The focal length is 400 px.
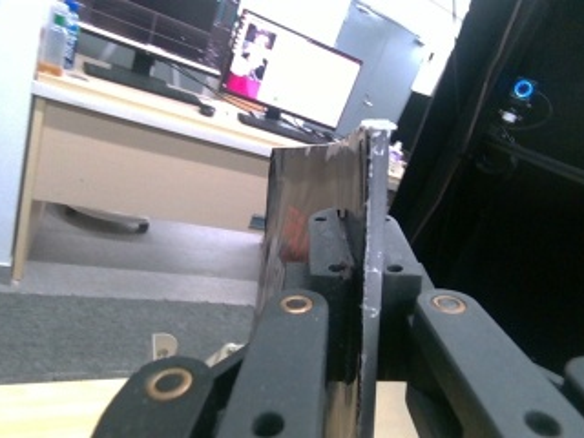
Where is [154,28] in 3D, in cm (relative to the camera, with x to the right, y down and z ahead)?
(-55.9, -77.8, 163.1)

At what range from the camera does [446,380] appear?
0.06 meters

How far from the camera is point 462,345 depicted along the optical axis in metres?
0.06

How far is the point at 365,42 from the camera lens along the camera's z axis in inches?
188.37

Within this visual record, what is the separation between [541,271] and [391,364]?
1514mm

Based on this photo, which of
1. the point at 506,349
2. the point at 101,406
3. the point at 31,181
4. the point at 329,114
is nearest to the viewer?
the point at 506,349

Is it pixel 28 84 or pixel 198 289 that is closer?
pixel 28 84

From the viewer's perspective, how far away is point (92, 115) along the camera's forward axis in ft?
4.32

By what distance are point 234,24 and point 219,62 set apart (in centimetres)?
17.2

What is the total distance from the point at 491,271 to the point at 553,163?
46.5 cm

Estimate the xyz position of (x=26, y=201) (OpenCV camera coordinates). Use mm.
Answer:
(-887, -58, 1357)

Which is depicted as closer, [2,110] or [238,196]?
[2,110]

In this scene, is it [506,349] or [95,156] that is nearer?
[506,349]

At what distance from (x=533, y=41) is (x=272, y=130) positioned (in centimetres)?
104.9

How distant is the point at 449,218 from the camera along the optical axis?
1.59m

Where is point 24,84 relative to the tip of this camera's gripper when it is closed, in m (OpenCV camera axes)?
(-0.801, -0.403, 1.081)

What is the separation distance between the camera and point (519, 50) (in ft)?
4.47

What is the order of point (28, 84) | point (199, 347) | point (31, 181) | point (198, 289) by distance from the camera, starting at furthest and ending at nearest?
point (198, 289)
point (199, 347)
point (31, 181)
point (28, 84)

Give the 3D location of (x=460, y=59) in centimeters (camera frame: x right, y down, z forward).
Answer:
(61.3, -57.9, 140.1)

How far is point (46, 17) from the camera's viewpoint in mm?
1165

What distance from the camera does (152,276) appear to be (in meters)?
1.79

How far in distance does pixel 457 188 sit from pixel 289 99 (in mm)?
895

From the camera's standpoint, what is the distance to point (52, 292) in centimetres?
148.6

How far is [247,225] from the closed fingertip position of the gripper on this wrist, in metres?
1.63

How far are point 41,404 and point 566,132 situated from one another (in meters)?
1.55

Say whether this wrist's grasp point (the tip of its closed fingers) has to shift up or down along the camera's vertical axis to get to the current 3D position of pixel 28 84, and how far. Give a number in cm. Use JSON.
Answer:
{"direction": "up", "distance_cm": 40.4}

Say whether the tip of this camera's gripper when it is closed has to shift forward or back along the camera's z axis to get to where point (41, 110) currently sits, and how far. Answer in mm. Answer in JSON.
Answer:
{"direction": "forward", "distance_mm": 1138}
